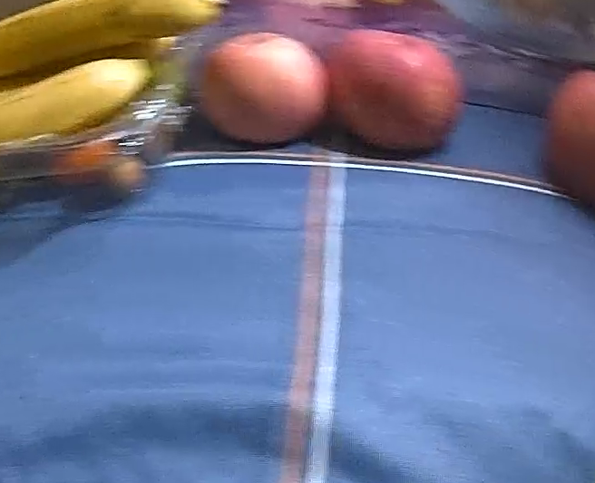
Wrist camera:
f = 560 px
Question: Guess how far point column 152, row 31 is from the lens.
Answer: roughly 28.4 cm

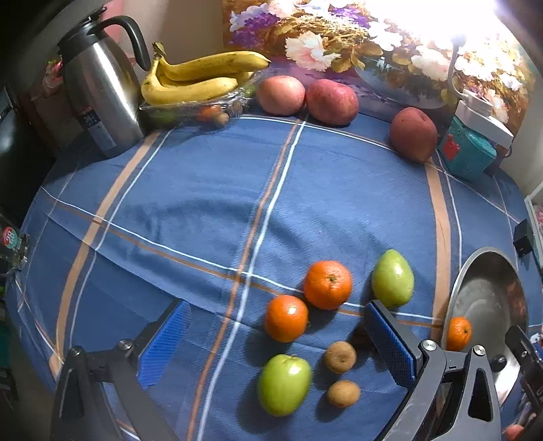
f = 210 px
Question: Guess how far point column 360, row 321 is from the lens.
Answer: roughly 16.2 cm

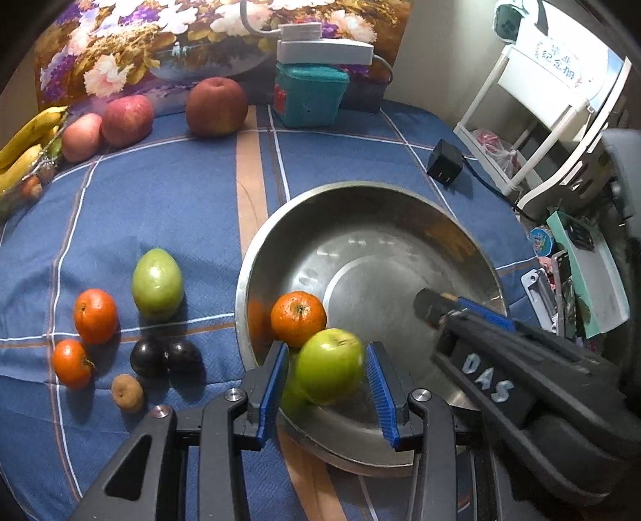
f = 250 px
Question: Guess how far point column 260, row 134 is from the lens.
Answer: roughly 26.9 cm

